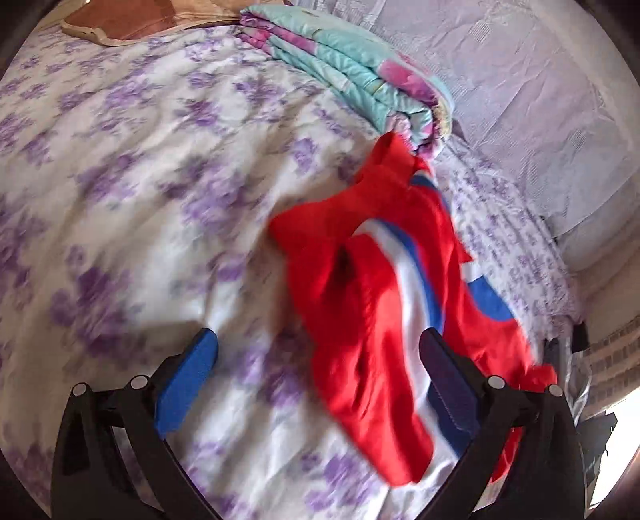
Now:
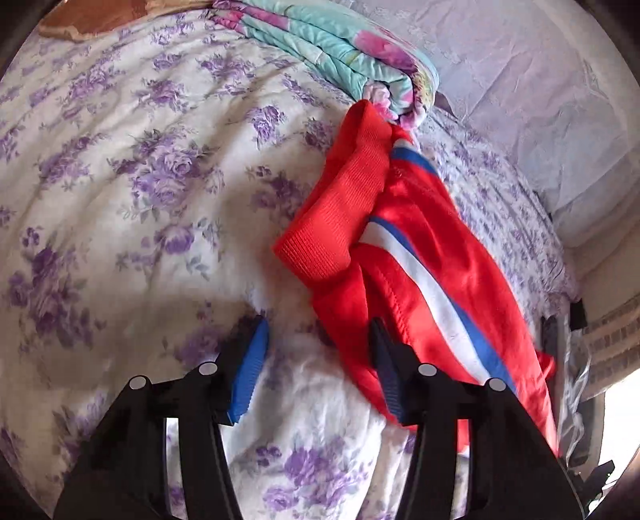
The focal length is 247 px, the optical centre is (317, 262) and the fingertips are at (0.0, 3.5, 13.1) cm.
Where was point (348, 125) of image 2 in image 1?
[374, 157]
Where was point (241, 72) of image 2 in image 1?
[274, 98]
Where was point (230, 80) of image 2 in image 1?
[265, 106]
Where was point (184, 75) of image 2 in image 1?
[220, 97]
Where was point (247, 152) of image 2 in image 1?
[289, 185]
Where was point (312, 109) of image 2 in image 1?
[341, 140]
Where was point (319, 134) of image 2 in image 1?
[349, 167]
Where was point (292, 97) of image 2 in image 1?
[323, 127]
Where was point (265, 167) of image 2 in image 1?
[305, 201]
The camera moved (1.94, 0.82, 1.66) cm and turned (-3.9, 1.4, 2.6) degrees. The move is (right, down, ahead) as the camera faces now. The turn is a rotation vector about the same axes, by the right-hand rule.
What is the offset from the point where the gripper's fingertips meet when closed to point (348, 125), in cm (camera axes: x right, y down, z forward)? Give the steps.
Same point in image 1: (374, 157)
Lens distortion: too large to triangulate
Depth: about 19.2 cm
Right of the camera: about 2.7 cm
Down from the camera: about -12.1 cm
From the fingertips = (right, down, depth) - fingertips = (2.7, -12.1, 19.2) - (0.0, 3.5, 13.1) = (2.7, -15.6, 6.1) cm
Between the fingers? no
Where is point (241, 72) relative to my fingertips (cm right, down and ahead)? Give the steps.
Same point in image 1: (274, 98)
Lens distortion: too large to triangulate
Depth: about 19.2 cm
Right of the camera: about -8.1 cm
Down from the camera: about -20.0 cm
From the fingertips = (right, down, depth) - fingertips = (-8.1, -20.0, 19.2) - (0.0, 3.5, 13.1) = (-8.1, -23.5, 6.1) cm
Between the fingers? no
